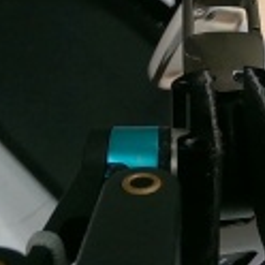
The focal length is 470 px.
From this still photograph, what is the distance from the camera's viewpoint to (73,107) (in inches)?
13.29

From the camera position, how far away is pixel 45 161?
1.056 ft

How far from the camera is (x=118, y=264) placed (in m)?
0.057

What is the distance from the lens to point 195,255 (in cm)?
8.4

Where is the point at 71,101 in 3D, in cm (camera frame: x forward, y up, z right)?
(34.0, 2.3, -4.3)

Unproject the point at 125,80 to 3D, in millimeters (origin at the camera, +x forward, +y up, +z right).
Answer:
(345, 39, -5)

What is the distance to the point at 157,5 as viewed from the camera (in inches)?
13.80

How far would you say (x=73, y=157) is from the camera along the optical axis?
32.2 cm

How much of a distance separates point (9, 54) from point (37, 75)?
0.097ft

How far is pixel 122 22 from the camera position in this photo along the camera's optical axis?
0.367m

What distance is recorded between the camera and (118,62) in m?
0.352

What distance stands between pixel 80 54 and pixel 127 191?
29.7cm

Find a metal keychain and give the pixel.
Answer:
[219,39]
